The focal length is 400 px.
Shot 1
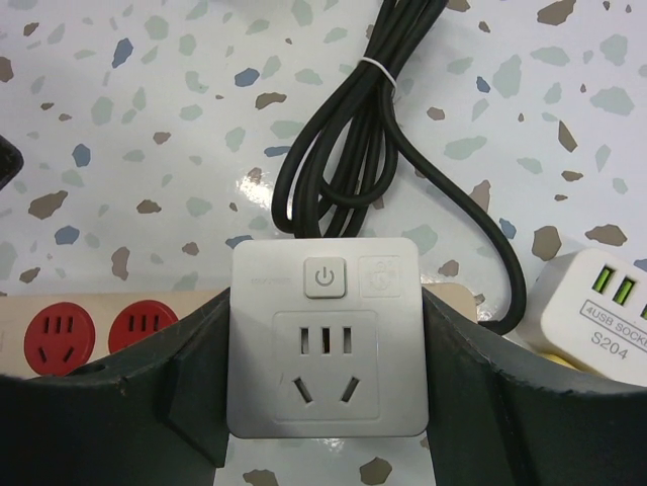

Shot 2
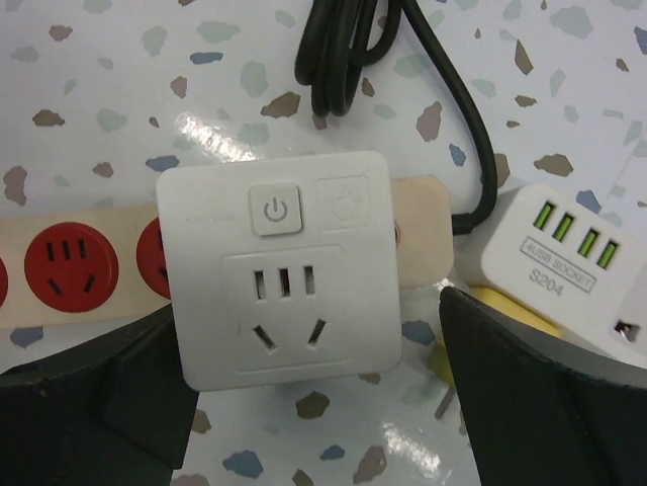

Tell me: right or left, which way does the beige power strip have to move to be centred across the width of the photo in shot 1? Right.
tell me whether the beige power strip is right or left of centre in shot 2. Left.
